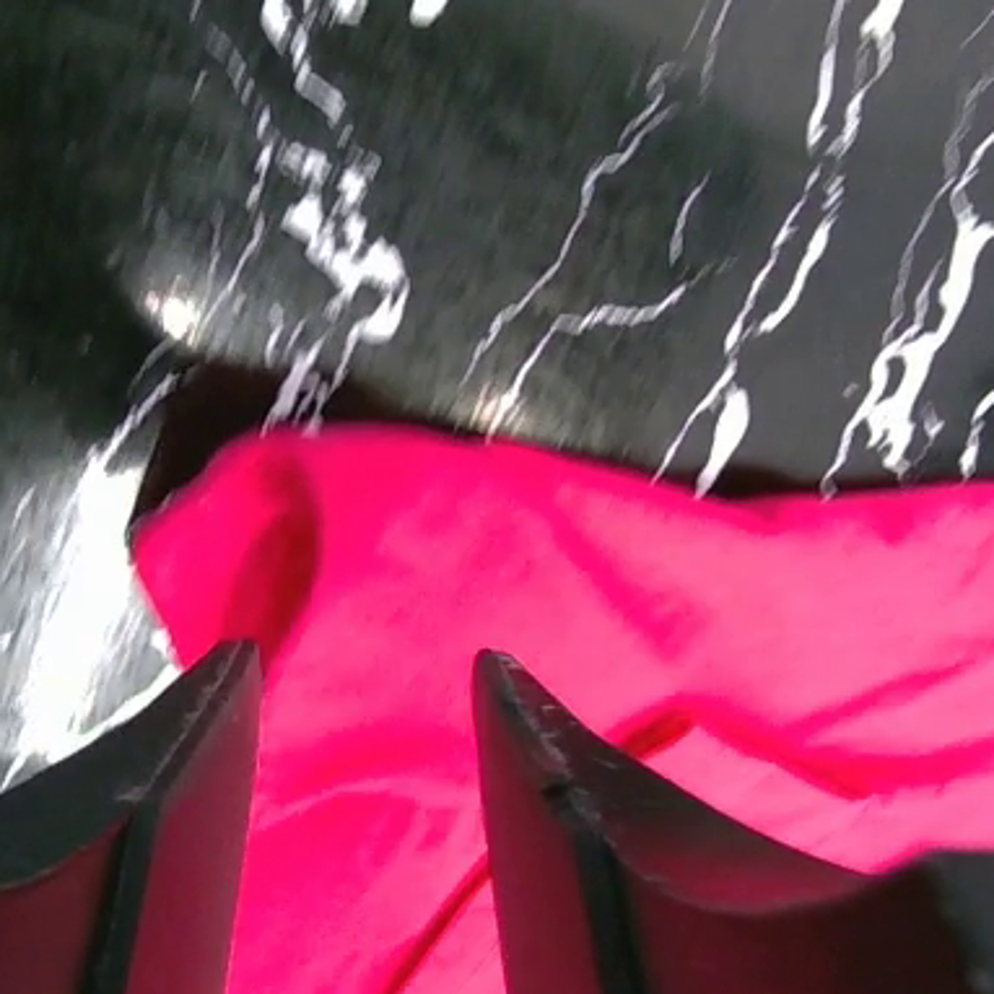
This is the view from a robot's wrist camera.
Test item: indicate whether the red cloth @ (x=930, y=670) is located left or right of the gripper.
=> Right
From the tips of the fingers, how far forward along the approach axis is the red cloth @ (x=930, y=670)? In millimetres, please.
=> Approx. 87 mm
